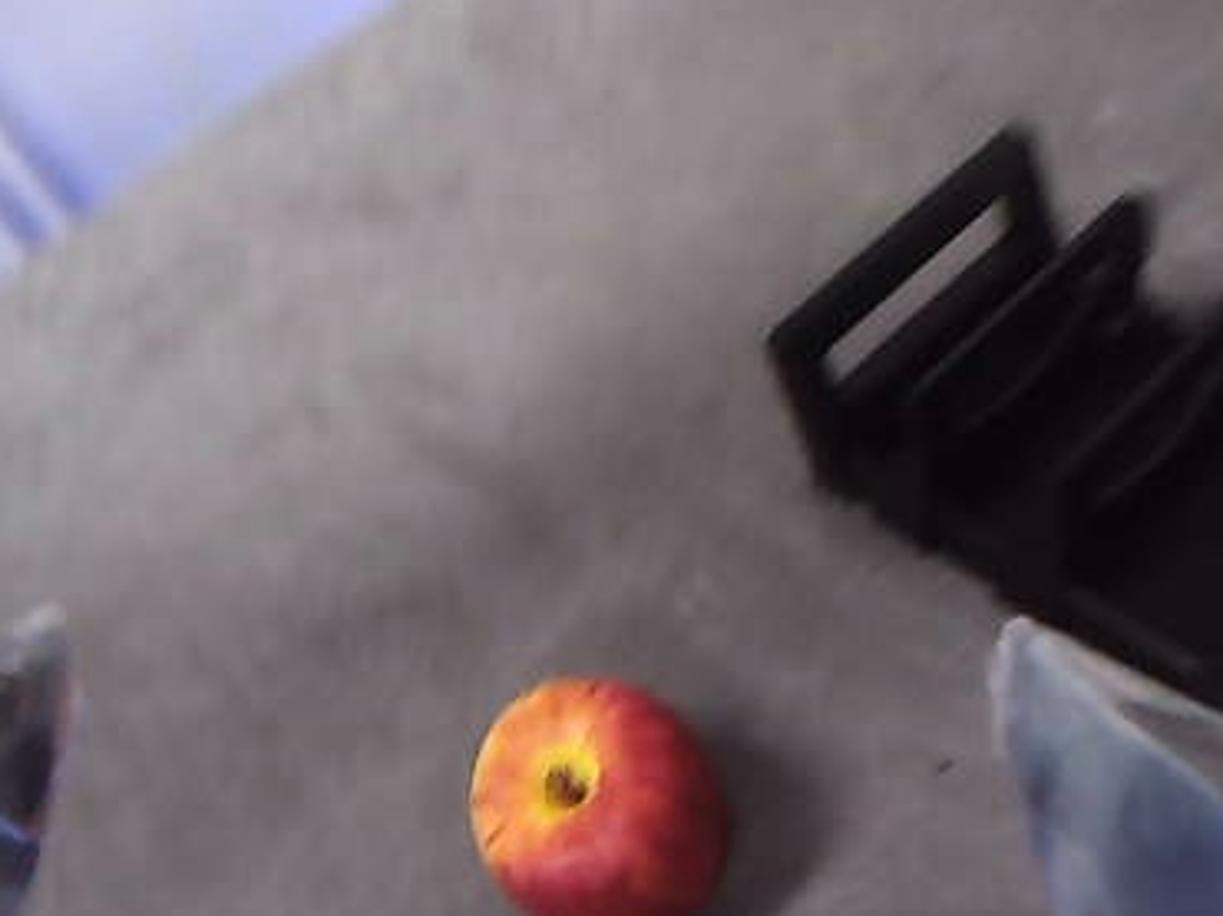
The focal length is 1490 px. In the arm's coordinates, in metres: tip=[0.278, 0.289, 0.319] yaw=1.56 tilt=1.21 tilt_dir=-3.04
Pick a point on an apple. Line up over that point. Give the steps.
Apple: pixel (599, 818)
Spot straight below the gripper: below the image
Gap right in the image ≈ -0.051 m
Gap up in the image ≈ 0.129 m
Image right, in the arm's axes = (cos(yaw), sin(yaw)) = (cos(1.56), sin(1.56)) = (0.011, 1.000)
Image up, in the arm's axes = (-sin(yaw), cos(yaw)) = (-1.000, 0.011)
Move = gap right × image right + gap up × image up = -0.051 × (0.011, 1.000) + 0.129 × (-1.000, 0.011) = (-0.130, -0.050) m
Goal = tip + move = (0.278, 0.289) + (-0.130, -0.050) = (0.148, 0.239) m
Distance to move = √((-0.130)² + (-0.050)²) = 0.139 m
Already lined up (within 0.02 m)? 0.139 ≥ 0.02, so no
